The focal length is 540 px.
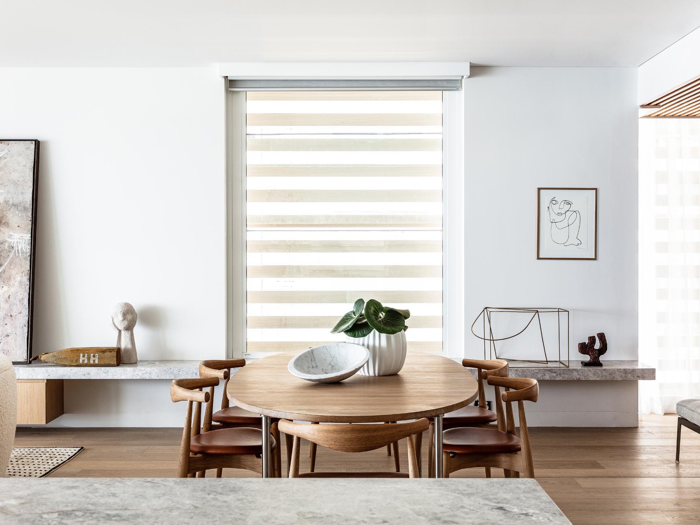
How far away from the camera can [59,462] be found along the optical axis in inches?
138

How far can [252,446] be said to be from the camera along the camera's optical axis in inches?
91.8

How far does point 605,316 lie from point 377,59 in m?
2.69

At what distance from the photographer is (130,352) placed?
4.10 meters

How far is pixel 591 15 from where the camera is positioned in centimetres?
331

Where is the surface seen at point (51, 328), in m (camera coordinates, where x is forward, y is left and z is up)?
(4.29, 2.38, -0.53)

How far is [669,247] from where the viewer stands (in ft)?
15.4

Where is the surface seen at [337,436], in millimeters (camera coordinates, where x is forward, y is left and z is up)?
(1731, 39, -558)

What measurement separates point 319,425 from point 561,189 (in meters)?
3.26

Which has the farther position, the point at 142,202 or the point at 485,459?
the point at 142,202

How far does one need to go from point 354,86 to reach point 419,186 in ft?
3.11

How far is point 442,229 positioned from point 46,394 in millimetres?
3267

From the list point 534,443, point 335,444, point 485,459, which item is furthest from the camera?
point 534,443

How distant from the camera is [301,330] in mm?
4417

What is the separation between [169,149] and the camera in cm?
430

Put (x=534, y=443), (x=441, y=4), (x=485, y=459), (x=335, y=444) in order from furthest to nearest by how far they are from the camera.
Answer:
1. (x=534, y=443)
2. (x=441, y=4)
3. (x=485, y=459)
4. (x=335, y=444)

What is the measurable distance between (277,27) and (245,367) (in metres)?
2.19

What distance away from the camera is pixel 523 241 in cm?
427

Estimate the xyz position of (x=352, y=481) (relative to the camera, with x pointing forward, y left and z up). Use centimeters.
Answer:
(79, 0, -32)

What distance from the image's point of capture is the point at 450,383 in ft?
7.70

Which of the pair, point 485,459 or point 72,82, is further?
point 72,82

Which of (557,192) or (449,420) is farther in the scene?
(557,192)

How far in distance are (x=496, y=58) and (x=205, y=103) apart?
90.1 inches
